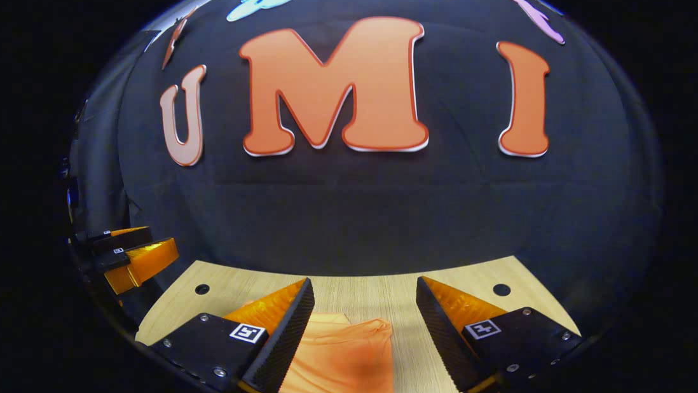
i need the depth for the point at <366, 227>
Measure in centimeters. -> Estimated at 41.3 centimeters.
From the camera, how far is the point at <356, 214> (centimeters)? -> About 39.9 centimeters from the camera.
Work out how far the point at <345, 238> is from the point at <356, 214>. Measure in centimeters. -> approx 7.5 centimeters
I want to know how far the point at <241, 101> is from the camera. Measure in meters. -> It's 0.315 meters away.
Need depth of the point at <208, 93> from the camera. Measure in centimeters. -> Its depth is about 31.3 centimeters.
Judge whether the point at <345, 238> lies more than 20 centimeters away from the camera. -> Yes
